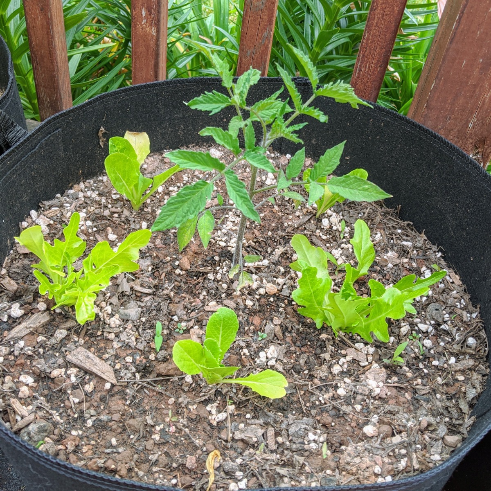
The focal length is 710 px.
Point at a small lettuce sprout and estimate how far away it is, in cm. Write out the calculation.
Location: (347, 296)
Edges: (291, 268), (415, 309)
Apparent size = sqrt((415 - 291)^2 + (309 - 268)^2) = 131 px
Actual size: about 11.0 cm
Depth = focal length * actual size / apparent size = 710 * 11.0 / 131 = 59.6 cm
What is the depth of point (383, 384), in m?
0.586
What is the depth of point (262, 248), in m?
0.675
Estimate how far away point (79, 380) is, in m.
0.563
